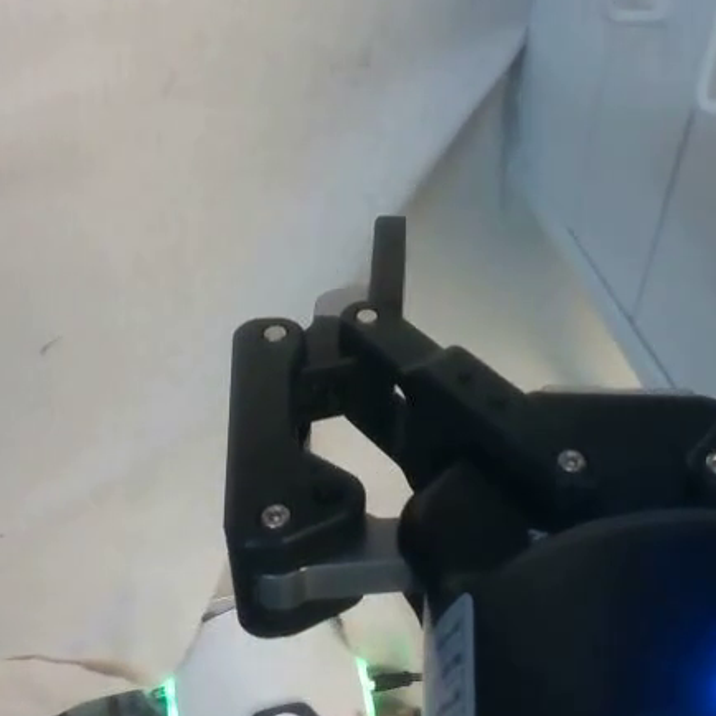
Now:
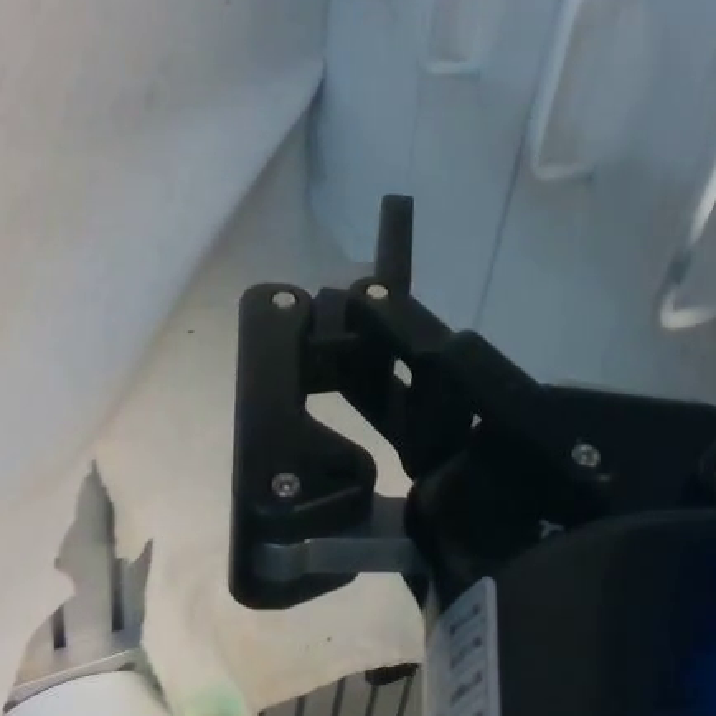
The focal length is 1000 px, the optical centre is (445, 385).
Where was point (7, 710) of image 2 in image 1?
[205, 619]
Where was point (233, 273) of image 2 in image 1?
[425, 228]
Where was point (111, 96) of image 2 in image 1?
[331, 55]
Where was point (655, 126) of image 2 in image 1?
out of view
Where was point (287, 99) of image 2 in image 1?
[489, 62]
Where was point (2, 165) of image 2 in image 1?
[235, 115]
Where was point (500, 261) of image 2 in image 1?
[670, 205]
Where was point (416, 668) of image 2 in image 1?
hidden
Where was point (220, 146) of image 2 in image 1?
[424, 104]
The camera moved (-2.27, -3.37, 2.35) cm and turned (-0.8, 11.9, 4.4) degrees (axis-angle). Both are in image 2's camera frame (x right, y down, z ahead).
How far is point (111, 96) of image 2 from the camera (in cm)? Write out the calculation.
In image 1: (331, 55)
Lens distortion: small
Corrected for the turn = (331, 55) rotated by (0.8, -11.9, -4.4) degrees = (84, 41)
Shift in y = 41 - 96 = -55 px
Pixels from centre = 41 - 385 = -344 px
Depth = (focal length × move down - pixels from centre × move ahead) / shift = (1000 × (-3.37) - (-344) × 2.35) / (-55) = (-3370 - (-808.4)) / (-55) = -2561.6 / (-55) = 46.6 cm
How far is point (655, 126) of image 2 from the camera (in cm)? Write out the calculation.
In image 1: out of view, so can't triangulate
Estimated depth ≈ 29.9 cm
